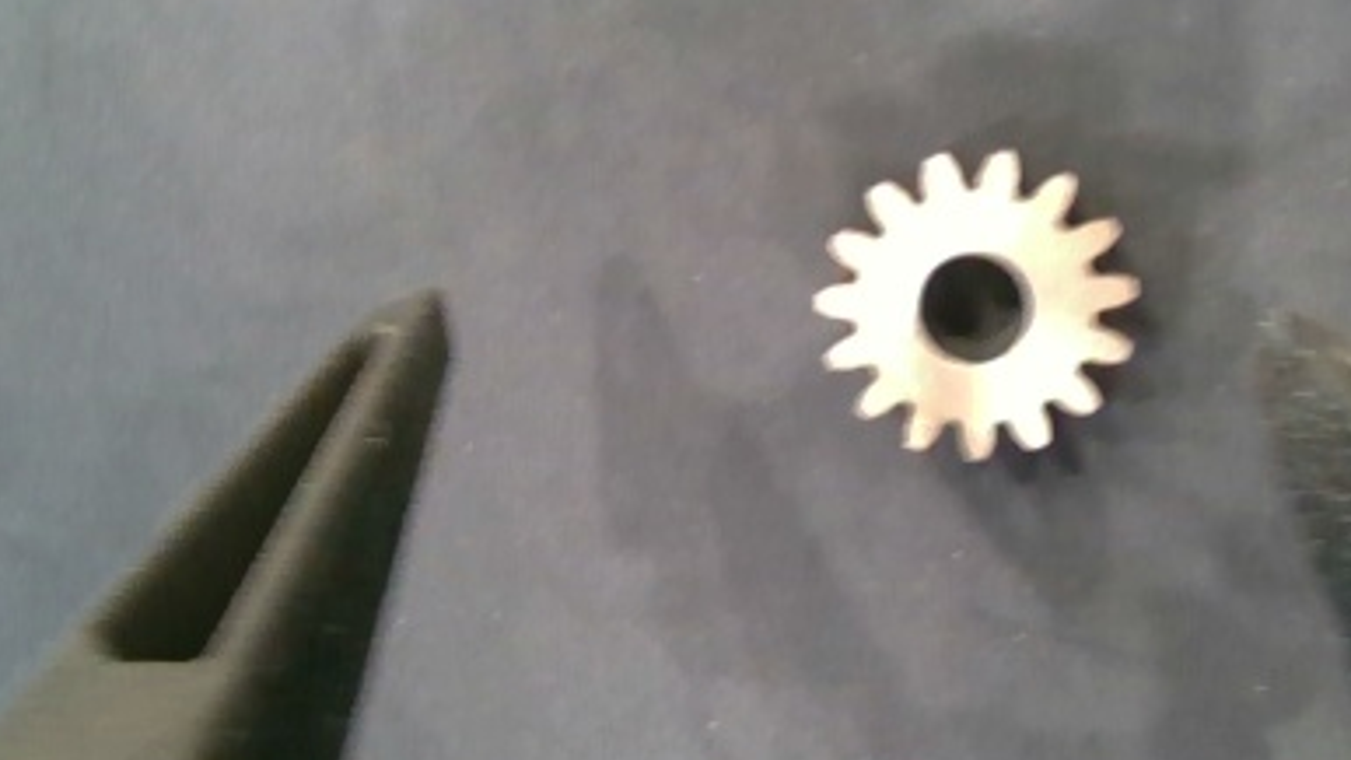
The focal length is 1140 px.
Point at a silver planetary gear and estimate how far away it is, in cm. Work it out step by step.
Pixel: (1009, 348)
Edge pixels: (820, 314), (1135, 296)
Size in the image = √((1135 - 820)² + (314 - 296)²) = 316 px
True size ≈ 4.5 cm
Depth = focal length · true size / size in the image = 1140 · 4.5 / 316 = 16.2 cm
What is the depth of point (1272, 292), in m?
0.17
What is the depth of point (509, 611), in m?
0.20
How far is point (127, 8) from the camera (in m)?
0.19
